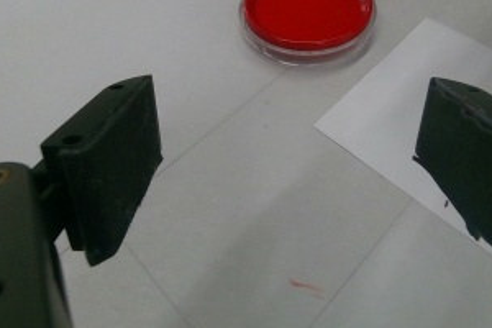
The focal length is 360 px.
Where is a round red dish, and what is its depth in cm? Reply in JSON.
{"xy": [307, 5], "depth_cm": 21.1}
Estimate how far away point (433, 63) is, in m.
0.197
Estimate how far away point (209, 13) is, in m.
0.231
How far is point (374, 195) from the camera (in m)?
0.156
